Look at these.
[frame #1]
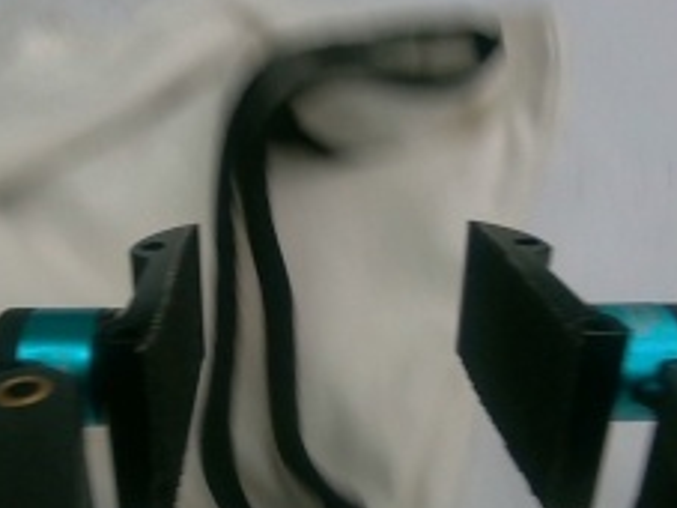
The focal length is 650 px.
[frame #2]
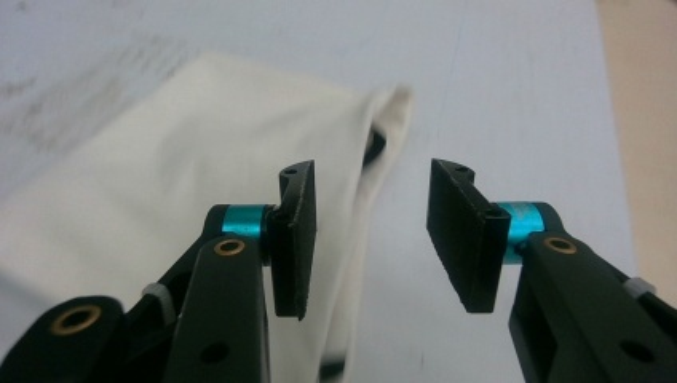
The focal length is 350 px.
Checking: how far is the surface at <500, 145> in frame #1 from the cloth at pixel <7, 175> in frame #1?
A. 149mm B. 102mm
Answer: A
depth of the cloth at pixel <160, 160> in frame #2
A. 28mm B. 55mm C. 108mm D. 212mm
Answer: D
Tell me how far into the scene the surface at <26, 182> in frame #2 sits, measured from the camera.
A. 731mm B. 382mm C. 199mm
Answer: C
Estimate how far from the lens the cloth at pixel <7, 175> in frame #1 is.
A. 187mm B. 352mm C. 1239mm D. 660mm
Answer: A
